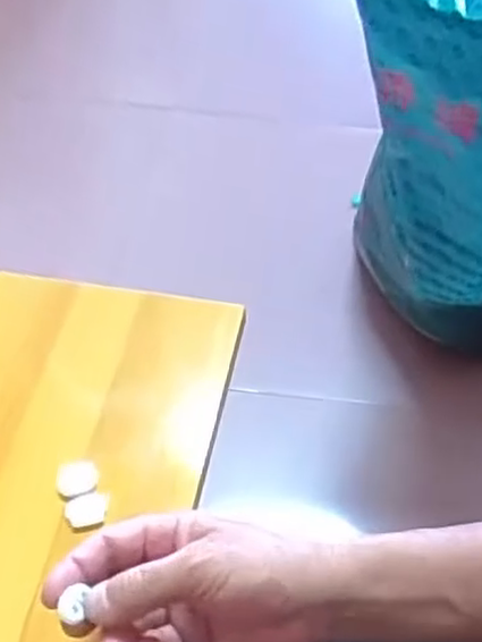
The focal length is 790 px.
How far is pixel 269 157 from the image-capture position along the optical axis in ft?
5.27

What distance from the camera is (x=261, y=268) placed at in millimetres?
1798

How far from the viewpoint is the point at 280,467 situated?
1.15 m

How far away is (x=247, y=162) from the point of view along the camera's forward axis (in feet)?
5.37

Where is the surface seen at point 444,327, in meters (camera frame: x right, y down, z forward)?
(0.286, 0.011, 1.093)

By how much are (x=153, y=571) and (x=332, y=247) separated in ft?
4.60

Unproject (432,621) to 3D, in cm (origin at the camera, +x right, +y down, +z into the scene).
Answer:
(9.8, 15.5, 38.2)

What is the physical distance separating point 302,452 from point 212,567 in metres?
0.78

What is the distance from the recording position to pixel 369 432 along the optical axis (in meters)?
1.14

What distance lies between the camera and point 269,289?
1838mm

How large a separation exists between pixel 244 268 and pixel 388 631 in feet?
4.82

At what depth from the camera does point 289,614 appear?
0.38m

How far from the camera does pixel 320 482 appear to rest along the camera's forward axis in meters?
1.15

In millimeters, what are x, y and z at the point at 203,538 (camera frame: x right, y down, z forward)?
(-18, 108, 387)

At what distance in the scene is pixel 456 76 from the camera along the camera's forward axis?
0.73m
